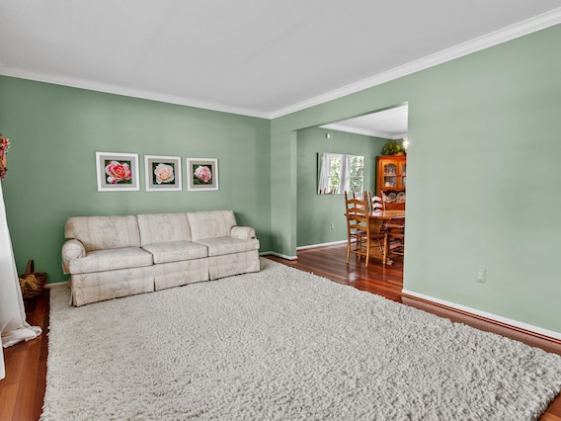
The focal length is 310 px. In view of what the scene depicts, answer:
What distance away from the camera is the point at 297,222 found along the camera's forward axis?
619 cm

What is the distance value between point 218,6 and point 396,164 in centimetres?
611

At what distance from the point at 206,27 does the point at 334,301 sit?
2837mm

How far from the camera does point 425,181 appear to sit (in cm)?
338

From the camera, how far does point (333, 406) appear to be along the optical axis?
1693 millimetres

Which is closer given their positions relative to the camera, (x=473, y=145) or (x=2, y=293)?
(x=2, y=293)

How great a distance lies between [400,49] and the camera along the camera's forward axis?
3052mm

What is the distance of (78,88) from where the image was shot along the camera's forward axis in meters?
3.83

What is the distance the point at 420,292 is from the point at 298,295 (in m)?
1.35

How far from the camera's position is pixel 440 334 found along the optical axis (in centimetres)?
254

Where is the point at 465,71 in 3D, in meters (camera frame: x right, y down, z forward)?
(1.78, -1.34, 3.01)

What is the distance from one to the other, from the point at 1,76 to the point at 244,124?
313cm

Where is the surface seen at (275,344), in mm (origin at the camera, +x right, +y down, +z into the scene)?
(-43, 1021, 2371)

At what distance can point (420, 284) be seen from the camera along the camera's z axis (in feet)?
11.4

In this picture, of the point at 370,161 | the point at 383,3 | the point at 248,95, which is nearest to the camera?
the point at 383,3

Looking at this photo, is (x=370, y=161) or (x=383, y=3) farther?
(x=370, y=161)

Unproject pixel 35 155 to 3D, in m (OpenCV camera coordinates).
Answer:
(-2.89, -0.65, 3.62)

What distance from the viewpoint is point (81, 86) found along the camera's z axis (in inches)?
151

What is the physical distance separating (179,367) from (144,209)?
112 inches

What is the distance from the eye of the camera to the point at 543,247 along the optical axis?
8.52 ft

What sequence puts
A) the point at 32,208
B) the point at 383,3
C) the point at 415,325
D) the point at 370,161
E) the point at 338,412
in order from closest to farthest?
the point at 338,412, the point at 383,3, the point at 415,325, the point at 32,208, the point at 370,161

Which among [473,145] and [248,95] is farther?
[248,95]

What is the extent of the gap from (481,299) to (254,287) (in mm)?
2354
